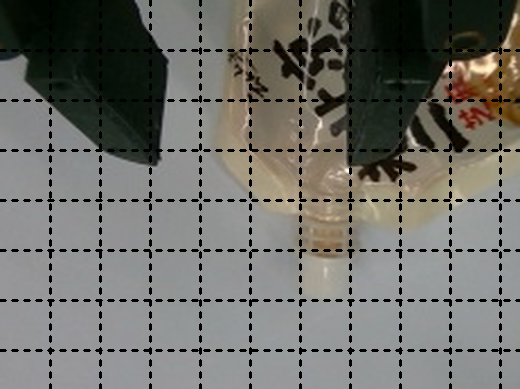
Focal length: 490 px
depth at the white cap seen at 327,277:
16.2 centimeters.
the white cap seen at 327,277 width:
1.6 centimeters.
